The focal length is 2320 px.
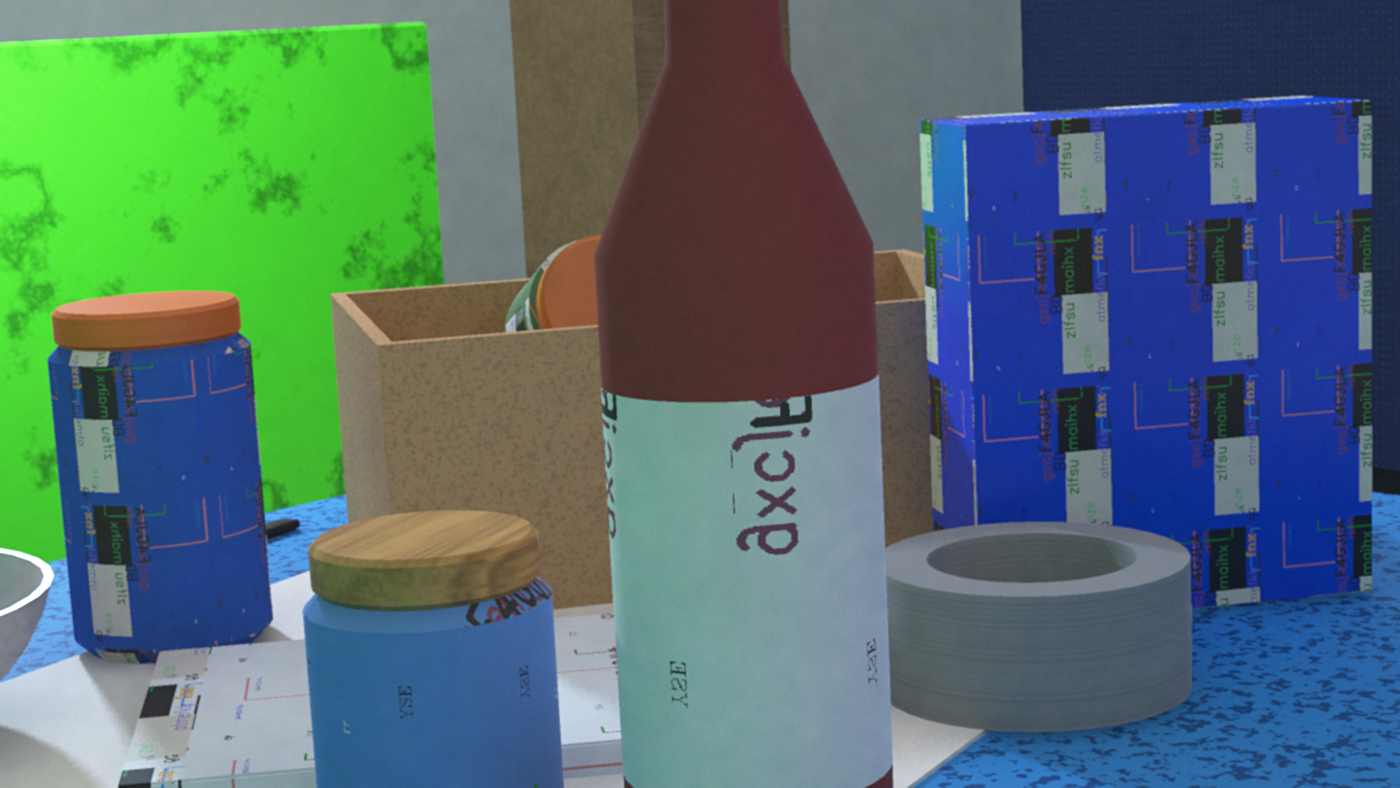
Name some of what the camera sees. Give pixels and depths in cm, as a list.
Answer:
- box (1159, 332): 92.2 cm
- jar (432, 654): 65.3 cm

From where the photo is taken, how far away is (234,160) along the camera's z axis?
2.366 meters

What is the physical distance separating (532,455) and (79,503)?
18.6 centimetres

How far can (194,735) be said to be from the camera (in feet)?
2.633

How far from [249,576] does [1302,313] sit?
1.443 feet

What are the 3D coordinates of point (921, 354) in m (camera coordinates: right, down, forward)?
(0.097, -0.017, 1.019)

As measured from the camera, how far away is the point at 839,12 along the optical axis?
5363mm

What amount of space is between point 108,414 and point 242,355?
0.060 metres

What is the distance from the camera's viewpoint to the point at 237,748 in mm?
786

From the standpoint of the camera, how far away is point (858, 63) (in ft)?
17.753

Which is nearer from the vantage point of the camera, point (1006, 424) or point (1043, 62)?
point (1006, 424)

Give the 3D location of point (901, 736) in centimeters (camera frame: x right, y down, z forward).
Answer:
(6.9, 11.8, 80.1)

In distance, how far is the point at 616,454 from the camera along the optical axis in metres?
0.625

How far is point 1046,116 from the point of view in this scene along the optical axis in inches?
36.35

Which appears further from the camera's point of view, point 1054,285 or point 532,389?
point 532,389

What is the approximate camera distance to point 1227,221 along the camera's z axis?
3.020 feet

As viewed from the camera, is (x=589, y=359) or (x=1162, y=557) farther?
(x=589, y=359)

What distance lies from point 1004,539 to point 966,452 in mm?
55
